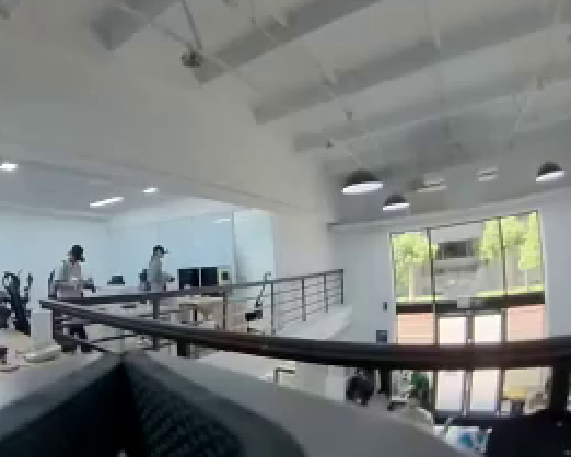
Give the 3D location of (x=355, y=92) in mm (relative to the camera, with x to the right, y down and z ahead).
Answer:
(1075, -1854, 4777)

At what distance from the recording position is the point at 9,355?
136.3cm

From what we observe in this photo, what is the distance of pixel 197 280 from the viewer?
506.1 cm

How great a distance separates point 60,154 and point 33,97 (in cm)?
55.2

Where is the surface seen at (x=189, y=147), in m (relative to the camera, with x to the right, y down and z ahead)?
(-1.102, -0.972, 3.813)

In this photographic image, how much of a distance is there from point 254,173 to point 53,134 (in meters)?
3.332

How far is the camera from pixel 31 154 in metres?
1.978

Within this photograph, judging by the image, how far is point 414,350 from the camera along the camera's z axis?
3.700 ft

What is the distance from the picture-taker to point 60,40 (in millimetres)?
2199

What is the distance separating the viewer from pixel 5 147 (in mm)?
1771

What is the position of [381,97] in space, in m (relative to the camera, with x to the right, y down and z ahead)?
(1.597, -1.966, 5.315)

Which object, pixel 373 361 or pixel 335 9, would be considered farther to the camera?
pixel 335 9

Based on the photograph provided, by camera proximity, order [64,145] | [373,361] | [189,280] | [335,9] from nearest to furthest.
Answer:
[373,361] < [64,145] < [335,9] < [189,280]

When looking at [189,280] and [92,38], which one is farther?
[189,280]

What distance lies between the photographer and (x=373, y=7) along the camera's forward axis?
134.56 inches

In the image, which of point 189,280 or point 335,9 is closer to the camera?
point 335,9

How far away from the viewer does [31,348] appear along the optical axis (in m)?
1.478

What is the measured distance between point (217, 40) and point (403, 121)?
359.0cm

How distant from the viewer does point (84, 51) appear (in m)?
2.447

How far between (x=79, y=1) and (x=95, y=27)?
40.7 cm

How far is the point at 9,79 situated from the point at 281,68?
3.429 meters

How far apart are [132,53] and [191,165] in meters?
1.490

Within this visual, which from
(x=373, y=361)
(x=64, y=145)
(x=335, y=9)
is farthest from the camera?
(x=335, y=9)
